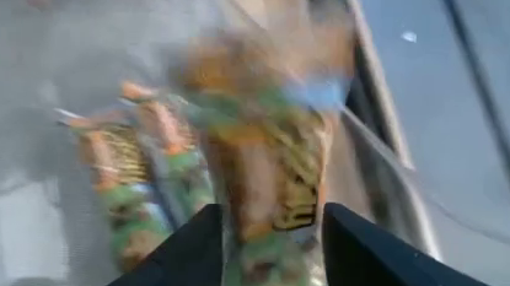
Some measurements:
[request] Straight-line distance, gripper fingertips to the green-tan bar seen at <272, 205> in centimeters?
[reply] 1.7 cm
